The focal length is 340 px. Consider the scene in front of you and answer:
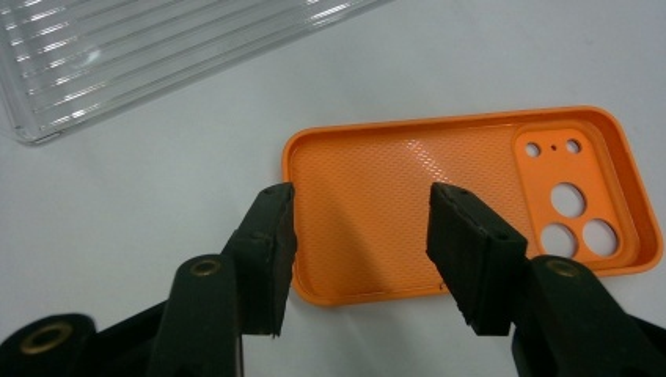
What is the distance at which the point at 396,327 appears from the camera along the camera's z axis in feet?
0.455

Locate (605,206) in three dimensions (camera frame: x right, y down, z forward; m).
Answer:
(0.124, 0.009, 0.154)

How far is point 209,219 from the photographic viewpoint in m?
0.148

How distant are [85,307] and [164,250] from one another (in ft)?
0.120

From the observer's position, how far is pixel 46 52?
0.543ft

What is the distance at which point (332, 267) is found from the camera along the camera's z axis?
5.65 inches

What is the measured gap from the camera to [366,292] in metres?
0.141

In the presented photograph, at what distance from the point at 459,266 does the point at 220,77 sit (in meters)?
0.141

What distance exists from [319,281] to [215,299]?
87 mm

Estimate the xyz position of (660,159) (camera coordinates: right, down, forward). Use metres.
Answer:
(0.158, -0.014, 0.163)

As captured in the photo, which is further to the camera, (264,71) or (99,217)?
(264,71)

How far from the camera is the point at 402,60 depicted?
17.4 cm

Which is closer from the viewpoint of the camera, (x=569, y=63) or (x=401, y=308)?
(x=401, y=308)

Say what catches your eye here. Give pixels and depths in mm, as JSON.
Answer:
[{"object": "tray", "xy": [159, 54], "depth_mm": 168}, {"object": "case", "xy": [396, 214], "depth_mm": 150}]

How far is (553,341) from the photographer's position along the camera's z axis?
0.176 ft

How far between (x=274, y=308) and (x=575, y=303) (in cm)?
5.6

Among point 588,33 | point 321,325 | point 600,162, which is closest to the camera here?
point 321,325

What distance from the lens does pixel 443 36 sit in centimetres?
17.8
